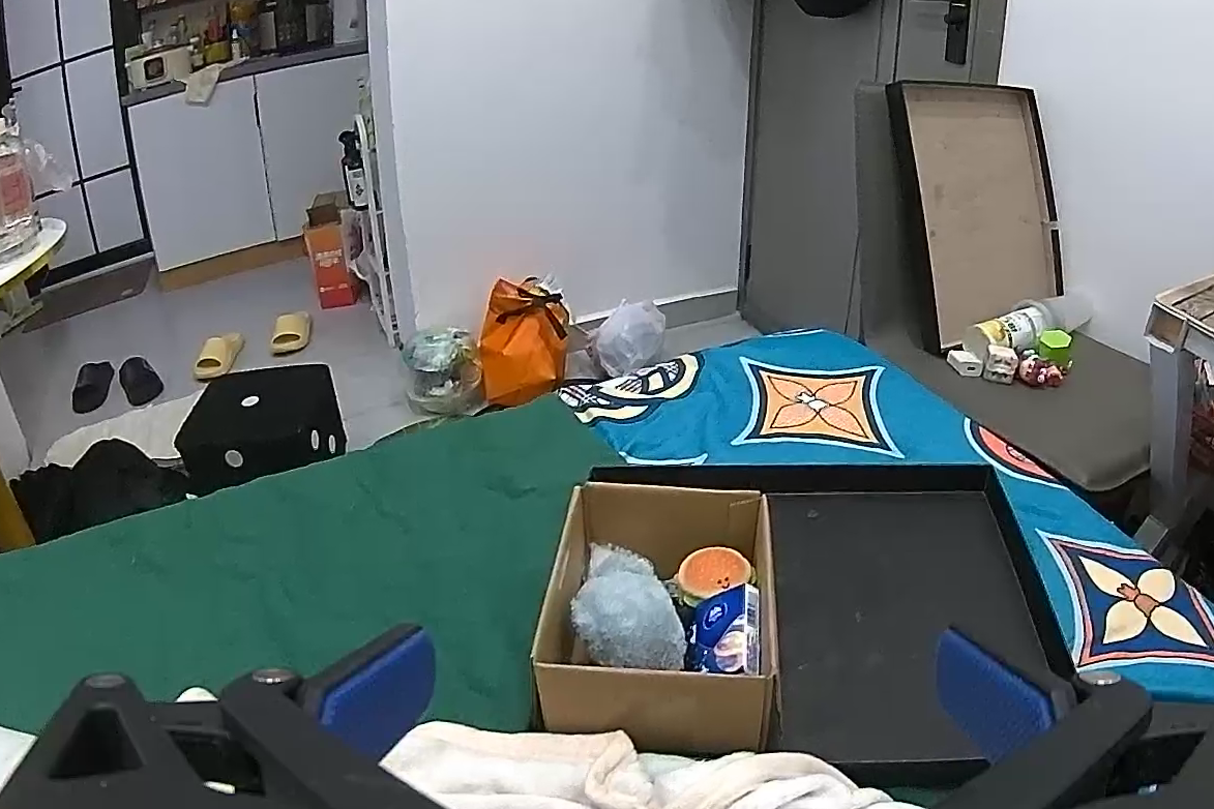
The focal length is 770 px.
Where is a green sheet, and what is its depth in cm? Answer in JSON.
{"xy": [234, 563], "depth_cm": 66.2}
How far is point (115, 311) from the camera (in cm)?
221.3
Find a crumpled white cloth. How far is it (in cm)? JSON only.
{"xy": [638, 785], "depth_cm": 42.3}
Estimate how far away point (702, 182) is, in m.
1.930
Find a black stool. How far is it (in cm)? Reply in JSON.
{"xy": [265, 428], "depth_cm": 124.8}
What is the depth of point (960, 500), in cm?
75.4
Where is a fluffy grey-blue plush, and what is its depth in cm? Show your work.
Position in the image: (627, 620)
Opposite edges: (569, 607), (676, 607)
Size in the image = 676 - 569 = 107 px
Physical size: about 7.4 cm
Distance = focal length * physical size / size in the image = 770 * 7.4 / 107 = 53.3 cm
